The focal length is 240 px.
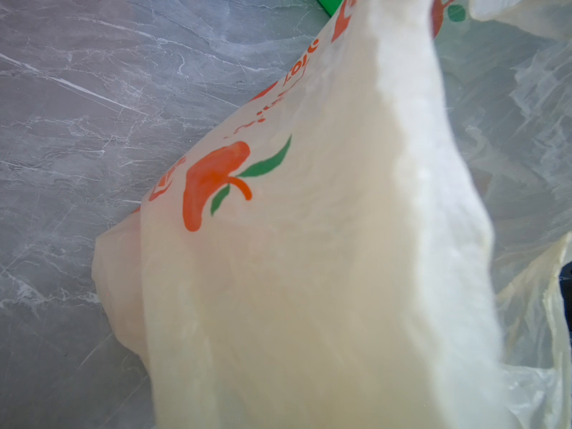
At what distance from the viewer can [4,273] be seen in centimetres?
19.1

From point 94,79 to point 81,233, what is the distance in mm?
200

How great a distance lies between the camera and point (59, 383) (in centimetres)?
17.9

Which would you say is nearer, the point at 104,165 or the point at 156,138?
the point at 104,165

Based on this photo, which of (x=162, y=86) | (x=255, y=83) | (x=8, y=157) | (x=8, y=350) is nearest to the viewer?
(x=8, y=350)

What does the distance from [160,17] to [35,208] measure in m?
0.33

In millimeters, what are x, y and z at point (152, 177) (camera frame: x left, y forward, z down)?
(156, 261, -41)

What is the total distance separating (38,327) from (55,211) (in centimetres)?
10.4

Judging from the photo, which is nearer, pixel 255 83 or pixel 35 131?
pixel 35 131

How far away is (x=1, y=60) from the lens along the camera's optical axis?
10.12 inches

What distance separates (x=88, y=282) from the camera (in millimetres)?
209

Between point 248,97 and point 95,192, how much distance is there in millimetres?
230

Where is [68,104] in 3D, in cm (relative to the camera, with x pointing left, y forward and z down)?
(26.9, 26.2, -12.7)

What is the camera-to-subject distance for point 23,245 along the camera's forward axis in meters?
0.20

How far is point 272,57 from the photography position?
38.4cm

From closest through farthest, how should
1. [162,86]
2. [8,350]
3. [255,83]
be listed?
[8,350] → [162,86] → [255,83]

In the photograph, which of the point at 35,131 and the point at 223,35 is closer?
the point at 35,131

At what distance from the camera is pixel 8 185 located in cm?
21.4

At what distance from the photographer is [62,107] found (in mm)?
259

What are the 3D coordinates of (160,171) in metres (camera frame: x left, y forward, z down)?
(0.149, 0.266, -0.048)

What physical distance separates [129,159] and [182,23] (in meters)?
0.25

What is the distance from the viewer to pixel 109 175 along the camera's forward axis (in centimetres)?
24.8

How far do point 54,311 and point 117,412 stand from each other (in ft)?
0.33
